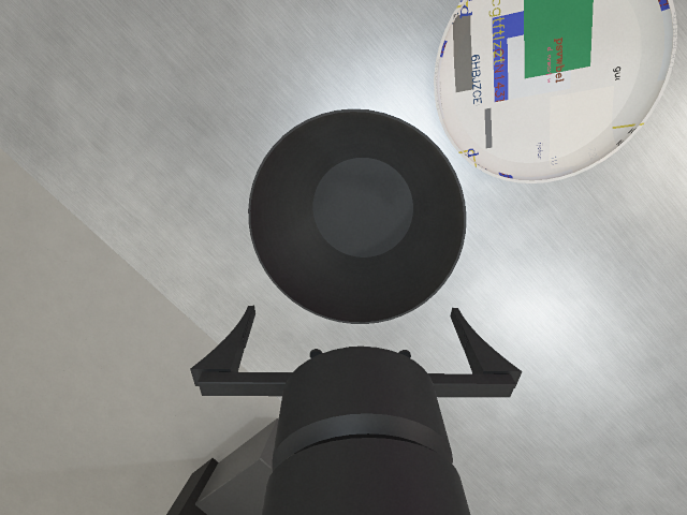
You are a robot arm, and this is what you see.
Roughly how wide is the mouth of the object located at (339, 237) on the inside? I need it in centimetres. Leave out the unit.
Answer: 13.1
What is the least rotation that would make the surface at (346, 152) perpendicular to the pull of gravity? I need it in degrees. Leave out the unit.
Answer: 46
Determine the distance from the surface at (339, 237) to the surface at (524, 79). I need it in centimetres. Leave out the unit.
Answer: 16.1
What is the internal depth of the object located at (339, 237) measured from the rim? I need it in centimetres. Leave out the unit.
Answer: 5.5
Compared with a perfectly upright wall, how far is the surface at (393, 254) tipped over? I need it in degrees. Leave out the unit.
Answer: 46
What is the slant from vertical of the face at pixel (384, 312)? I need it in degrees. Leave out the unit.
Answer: 7
